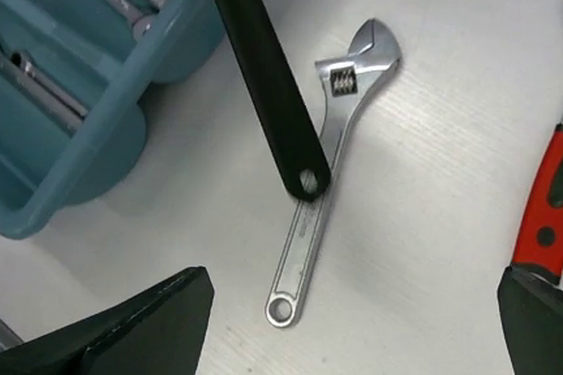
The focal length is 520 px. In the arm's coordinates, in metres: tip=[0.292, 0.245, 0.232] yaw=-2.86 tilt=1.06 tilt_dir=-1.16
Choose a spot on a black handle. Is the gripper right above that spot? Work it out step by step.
Black handle: at (257, 60)
Going straight down, the gripper lands at: (427, 294)
Offset right in the picture ~ -0.059 m
Offset up in the picture ~ 0.103 m
Picture right, in the arm's axes = (cos(yaw), sin(yaw)) = (cos(-2.86), sin(-2.86)) = (-0.961, -0.278)
Picture up, in the arm's axes = (-sin(yaw), cos(yaw)) = (0.278, -0.961)
Move = offset right * picture right + offset up * picture up = -0.059 * (-0.961, -0.278) + 0.103 * (0.278, -0.961) = (0.085, -0.083) m
Target = tip + move = (0.292, 0.245) + (0.085, -0.083) = (0.377, 0.162) m
Distance to move = sqrt(0.085**2 + (-0.083)**2) = 0.119 m
Lined up (within 0.02 m)? 0.119 >= 0.02, so no
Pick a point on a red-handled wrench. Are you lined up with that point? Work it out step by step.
Red-handled wrench: at (562, 177)
Going straight down, the gripper lands at: (427, 294)
Offset right in the picture ~ 0.093 m
Offset up in the picture ~ 0.075 m
Picture right, in the arm's axes = (cos(yaw), sin(yaw)) = (cos(-2.86), sin(-2.86)) = (-0.961, -0.278)
Picture up, in the arm's axes = (-sin(yaw), cos(yaw)) = (0.278, -0.961)
Move = offset right * picture right + offset up * picture up = 0.093 * (-0.961, -0.278) + 0.075 * (0.278, -0.961) = (-0.069, -0.098) m
Target = tip + move = (0.292, 0.245) + (-0.069, -0.098) = (0.223, 0.147) m
Distance to move = sqrt((-0.069)**2 + (-0.098)**2) = 0.120 m
Lined up (within 0.02 m)? 0.120 >= 0.02, so no
